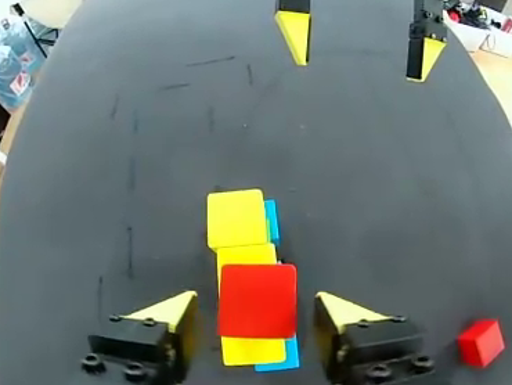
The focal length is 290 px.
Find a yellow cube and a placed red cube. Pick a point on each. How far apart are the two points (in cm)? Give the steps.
Yellow cube: at (237, 213), depth: about 15.3 cm
Placed red cube: at (259, 294), depth: about 10.8 cm
Gap across the image: about 2.9 cm
Depth gap = 15.3 - 10.8 = 4.5 cm
Straight-line distance = sqrt(gap across the image^2 + depth gap^2) = sqrt(2.9^2 + 4.5^2) = 5.4 cm
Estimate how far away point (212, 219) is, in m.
0.153
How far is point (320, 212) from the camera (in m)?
0.244
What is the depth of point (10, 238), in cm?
24.7
